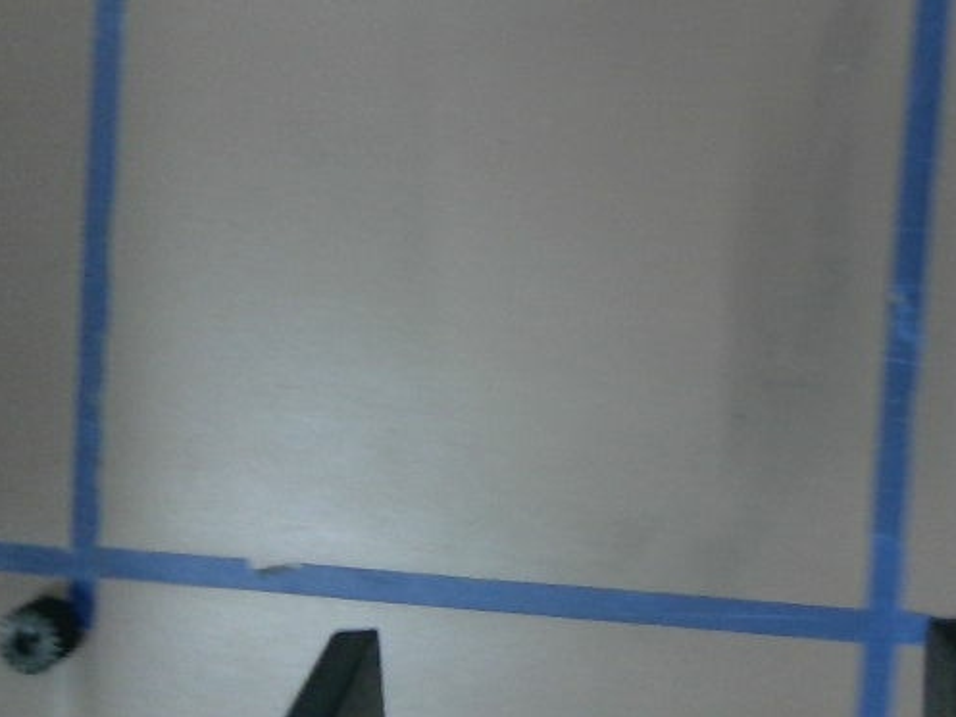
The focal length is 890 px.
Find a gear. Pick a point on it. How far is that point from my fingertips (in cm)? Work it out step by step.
Where the fingertips would meet: pixel (646, 644), depth ≈ 16.0 cm
Gear: pixel (41, 631), depth ≈ 27.6 cm
Forward = object depth - fingertip depth = 27.6 - 16.0 = 11.6 cm
Right of the fingertips ≈ -17.9 cm
Down from the fingertips ≈ 3.8 cm
Distance = √(forward² + right² + down²) = √(11.6² + (-17.9)² + 3.8²) = 21.7 cm
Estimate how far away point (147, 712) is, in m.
0.284
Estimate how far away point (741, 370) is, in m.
0.259
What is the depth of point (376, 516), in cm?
27.2
